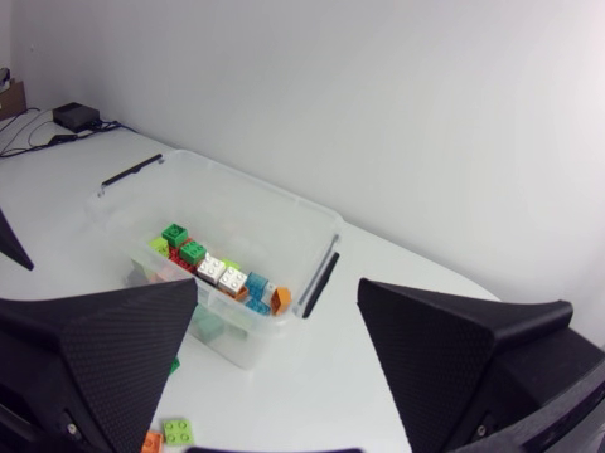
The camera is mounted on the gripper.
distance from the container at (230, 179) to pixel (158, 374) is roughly 339 millimeters
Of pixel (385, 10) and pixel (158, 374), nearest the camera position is pixel (158, 374).
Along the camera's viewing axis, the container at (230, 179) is 387 millimeters out.
